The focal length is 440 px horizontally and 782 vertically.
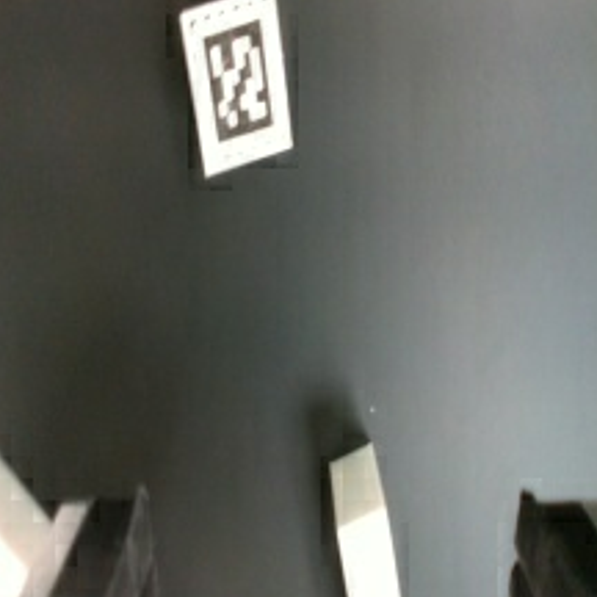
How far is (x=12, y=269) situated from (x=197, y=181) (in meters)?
0.081

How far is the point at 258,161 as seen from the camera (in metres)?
0.181

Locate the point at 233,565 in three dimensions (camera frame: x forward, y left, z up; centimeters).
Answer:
(21.7, 3.2, -7.4)

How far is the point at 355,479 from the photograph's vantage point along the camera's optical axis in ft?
0.639

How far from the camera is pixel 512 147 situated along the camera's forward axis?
0.184 metres

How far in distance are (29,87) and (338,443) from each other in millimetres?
155

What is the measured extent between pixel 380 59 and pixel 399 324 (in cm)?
6.6

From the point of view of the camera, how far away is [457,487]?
0.213 meters

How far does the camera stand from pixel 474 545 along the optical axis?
0.220 m

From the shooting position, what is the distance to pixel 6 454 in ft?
0.659

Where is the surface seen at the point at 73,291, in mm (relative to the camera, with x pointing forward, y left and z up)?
(188, 96, 2)

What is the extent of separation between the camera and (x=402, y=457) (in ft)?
0.686

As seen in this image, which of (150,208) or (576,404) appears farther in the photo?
(576,404)

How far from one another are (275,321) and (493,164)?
10.1 centimetres

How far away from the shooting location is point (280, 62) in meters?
0.146

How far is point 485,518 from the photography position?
0.712 ft

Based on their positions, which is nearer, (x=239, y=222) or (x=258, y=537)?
(x=239, y=222)

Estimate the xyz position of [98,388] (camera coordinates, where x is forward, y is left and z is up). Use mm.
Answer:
(197, 90, -23)

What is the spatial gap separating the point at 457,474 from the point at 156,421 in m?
0.144
